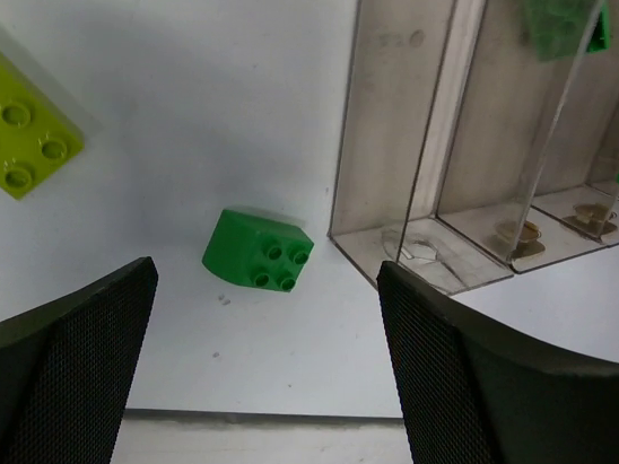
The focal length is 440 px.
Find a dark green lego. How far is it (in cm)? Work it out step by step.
Location: (256, 252)
Opposite edges: (209, 241), (304, 264)
Size in the image = sqrt((304 - 209)**2 + (264 - 241)**2) = 98 px
True size ~ 5.0 cm
Depth = focal length * true size / size in the image = 440 * 5.0 / 98 = 22.4 cm
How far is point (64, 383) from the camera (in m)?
0.090
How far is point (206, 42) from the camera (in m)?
0.179
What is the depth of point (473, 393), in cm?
7.6
